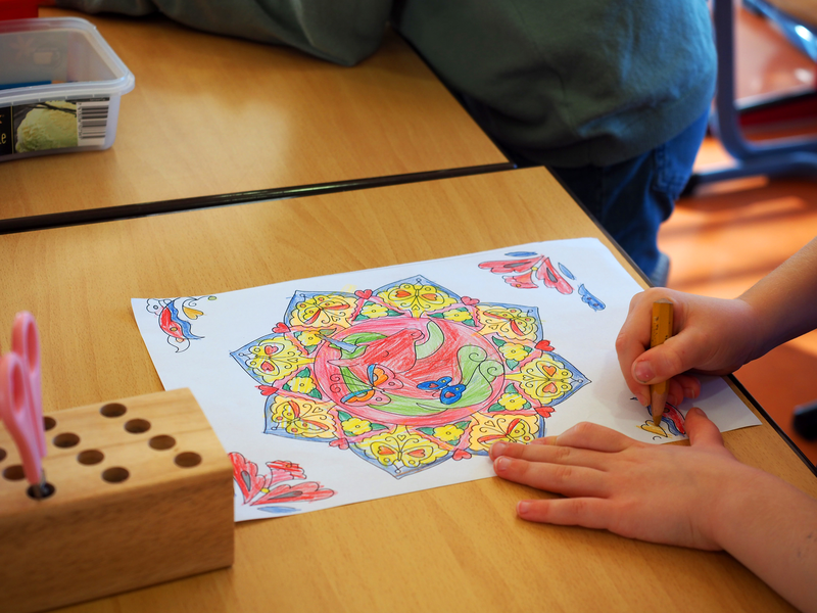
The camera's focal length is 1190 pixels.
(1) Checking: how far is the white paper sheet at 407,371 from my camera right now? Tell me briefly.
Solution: Around 63.0 cm.
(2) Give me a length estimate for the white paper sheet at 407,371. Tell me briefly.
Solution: Roughly 29.2 cm.
